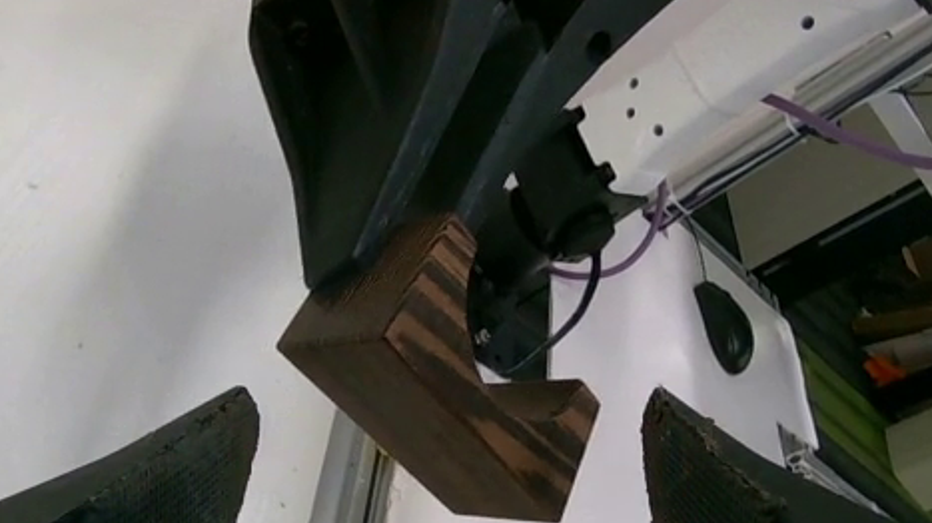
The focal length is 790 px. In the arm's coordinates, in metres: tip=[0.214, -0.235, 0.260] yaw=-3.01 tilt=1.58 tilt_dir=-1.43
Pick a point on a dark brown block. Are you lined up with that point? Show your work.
Dark brown block: pixel (384, 344)
Going straight down, the gripper lands at: (443, 400)
Offset right in the picture: about -0.023 m
Offset up in the picture: about -0.007 m (measured in the arm's xy plane; from this camera angle, the point appears above the landing spot)
Picture right, in the arm's axes = (cos(yaw), sin(yaw)) = (cos(-3.01), sin(-3.01)) = (-0.991, -0.131)
Picture up, in the arm's axes = (-sin(yaw), cos(yaw)) = (0.131, -0.991)
Move = offset right * picture right + offset up * picture up = -0.023 * (-0.991, -0.131) + (-0.007) * (0.131, -0.991) = (0.022, 0.010) m
New position = tip + move = (0.214, -0.235) + (0.022, 0.010) = (0.236, -0.225) m
Length of the move = sqrt(0.022^2 + 0.010^2) = 0.024 m
Lined up (within 0.02 m)? 0.024 >= 0.02, so no
